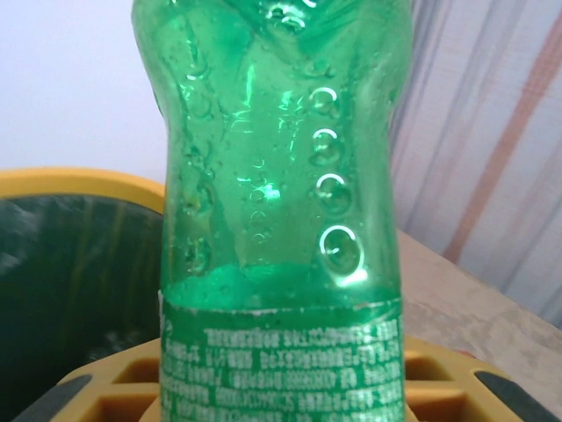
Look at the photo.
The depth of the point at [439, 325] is 0.567 m.
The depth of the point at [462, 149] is 0.691 m.
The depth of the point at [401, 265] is 0.685 m.
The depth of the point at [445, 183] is 0.739 m.
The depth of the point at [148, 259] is 0.278 m.
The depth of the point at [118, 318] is 0.323 m.
